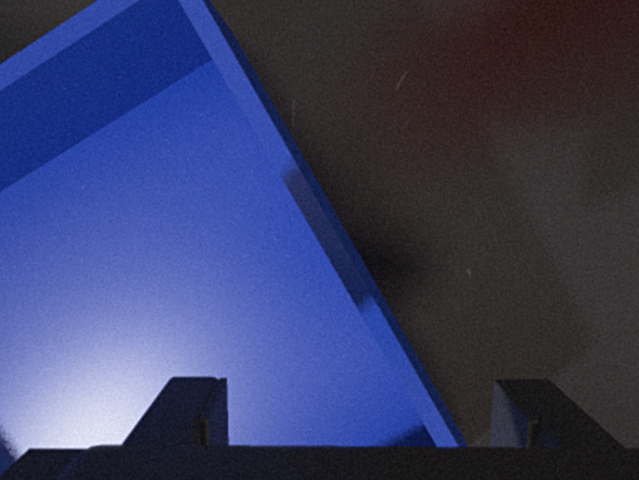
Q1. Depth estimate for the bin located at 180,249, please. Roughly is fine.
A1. ~19 cm.

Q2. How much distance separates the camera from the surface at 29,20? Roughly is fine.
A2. ~18 cm.

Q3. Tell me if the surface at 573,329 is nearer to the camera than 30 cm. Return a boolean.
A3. True

